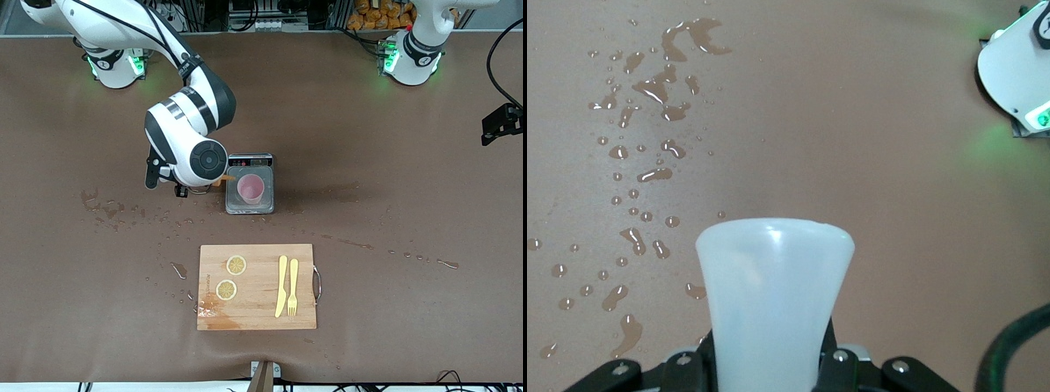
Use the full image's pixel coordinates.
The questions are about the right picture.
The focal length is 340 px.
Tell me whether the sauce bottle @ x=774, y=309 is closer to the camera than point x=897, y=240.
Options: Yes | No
Yes
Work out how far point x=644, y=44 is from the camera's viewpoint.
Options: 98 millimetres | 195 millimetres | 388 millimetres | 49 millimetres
388 millimetres
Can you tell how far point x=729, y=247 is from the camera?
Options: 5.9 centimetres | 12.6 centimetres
12.6 centimetres
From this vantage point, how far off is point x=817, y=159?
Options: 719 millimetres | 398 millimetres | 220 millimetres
398 millimetres
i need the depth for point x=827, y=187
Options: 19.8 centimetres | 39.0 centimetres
39.0 centimetres
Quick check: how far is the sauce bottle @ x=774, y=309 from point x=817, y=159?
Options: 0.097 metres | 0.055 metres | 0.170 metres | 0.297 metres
0.297 metres
